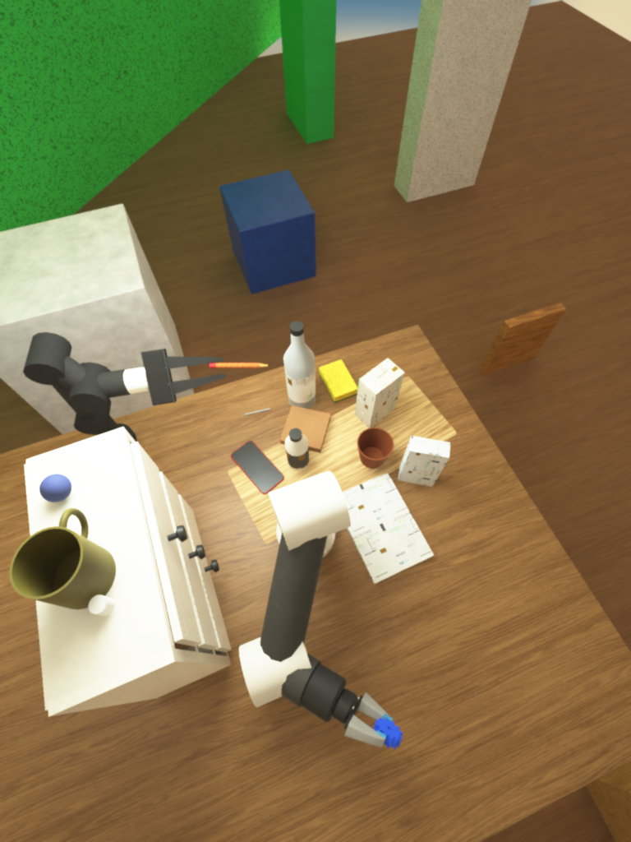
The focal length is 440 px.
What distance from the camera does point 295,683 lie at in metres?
0.760

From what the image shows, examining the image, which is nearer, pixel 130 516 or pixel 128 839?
pixel 130 516

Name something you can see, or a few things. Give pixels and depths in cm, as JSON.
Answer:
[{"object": "box", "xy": [378, 392], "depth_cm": 103.9}, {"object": "ball", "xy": [55, 488], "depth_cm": 64.4}]

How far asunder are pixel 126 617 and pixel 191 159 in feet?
11.936

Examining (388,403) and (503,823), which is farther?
(388,403)

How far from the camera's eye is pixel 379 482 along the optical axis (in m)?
1.096

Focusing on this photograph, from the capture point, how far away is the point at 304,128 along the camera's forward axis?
3377 mm

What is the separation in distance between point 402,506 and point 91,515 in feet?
2.238

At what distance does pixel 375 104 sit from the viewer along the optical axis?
371.9 centimetres

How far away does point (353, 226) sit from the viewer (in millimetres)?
2942

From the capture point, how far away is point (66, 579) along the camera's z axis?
0.614m

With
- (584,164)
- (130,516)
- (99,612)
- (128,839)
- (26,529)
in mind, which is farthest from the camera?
(584,164)

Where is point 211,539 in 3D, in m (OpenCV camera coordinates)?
(-0.247, 0.282, 1.045)

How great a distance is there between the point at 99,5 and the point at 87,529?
138.30 inches

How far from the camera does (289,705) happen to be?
0.879 metres

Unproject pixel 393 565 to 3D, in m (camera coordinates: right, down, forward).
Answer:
(0.176, 0.327, 0.997)

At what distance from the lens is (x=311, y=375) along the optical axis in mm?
1097

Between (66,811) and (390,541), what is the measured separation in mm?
796
